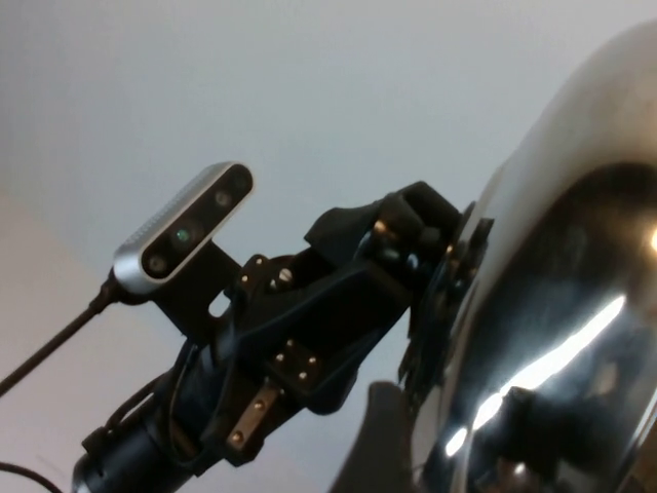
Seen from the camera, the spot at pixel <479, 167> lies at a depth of 0.720 metres.
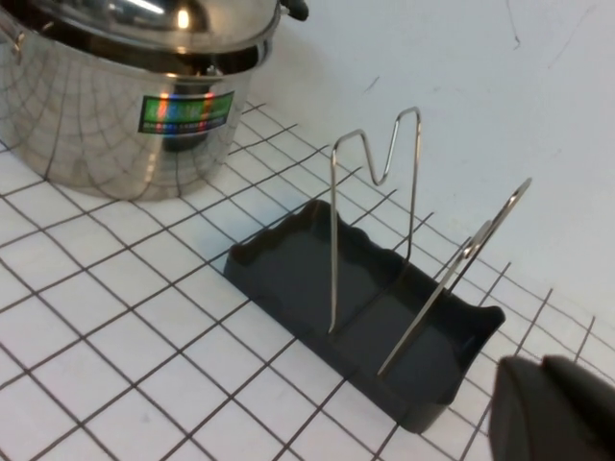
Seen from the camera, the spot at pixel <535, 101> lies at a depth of 0.555 metres.
